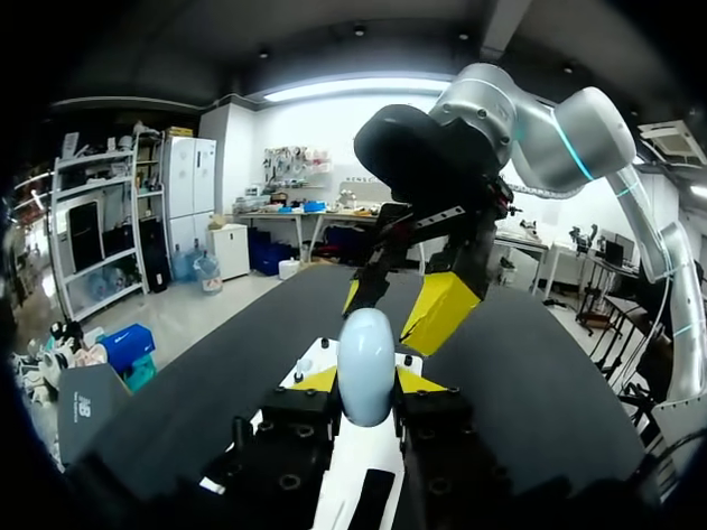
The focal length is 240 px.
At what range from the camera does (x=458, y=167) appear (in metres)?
0.138

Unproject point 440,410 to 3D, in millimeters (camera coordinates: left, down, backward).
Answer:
(-27, 45, -60)

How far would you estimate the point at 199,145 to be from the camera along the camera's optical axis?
98.02 inches

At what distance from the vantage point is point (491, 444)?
16.0 centimetres

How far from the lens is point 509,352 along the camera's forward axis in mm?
312

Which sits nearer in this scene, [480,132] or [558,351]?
[480,132]

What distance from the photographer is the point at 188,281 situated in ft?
8.190

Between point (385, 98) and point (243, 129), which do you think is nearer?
point (385, 98)

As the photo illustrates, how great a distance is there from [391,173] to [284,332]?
0.306 meters

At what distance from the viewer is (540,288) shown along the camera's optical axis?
2.518 metres

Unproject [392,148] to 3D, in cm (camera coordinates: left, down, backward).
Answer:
(-2.6, -8.1, -14.9)

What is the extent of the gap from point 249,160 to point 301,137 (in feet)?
3.360

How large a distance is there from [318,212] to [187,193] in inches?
73.59

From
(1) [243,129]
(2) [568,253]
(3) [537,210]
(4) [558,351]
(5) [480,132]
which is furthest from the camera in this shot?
(1) [243,129]

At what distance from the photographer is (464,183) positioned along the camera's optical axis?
0.447 ft

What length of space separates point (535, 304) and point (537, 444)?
1.497ft

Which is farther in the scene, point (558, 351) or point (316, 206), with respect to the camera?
point (316, 206)

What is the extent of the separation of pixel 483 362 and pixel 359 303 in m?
0.241

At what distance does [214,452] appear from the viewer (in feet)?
0.479

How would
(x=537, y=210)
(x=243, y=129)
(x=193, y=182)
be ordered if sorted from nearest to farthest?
(x=537, y=210)
(x=193, y=182)
(x=243, y=129)

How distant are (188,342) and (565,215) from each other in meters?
4.368

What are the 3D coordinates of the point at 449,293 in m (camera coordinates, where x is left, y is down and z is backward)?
(-0.041, 0.012, -0.096)

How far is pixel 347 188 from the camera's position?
10.199 feet
